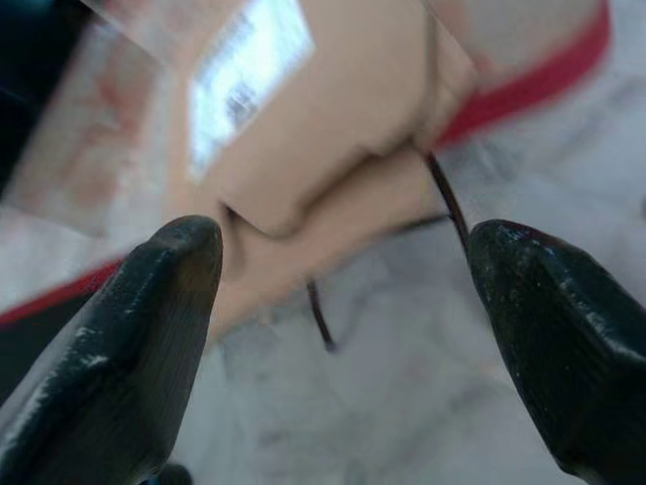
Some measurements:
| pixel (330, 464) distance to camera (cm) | 92.0 |
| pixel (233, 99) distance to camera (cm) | 20.7 |
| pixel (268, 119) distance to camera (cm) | 17.4 |
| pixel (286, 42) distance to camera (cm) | 19.5 |
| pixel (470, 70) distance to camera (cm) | 12.2 |
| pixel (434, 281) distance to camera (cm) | 93.0 |
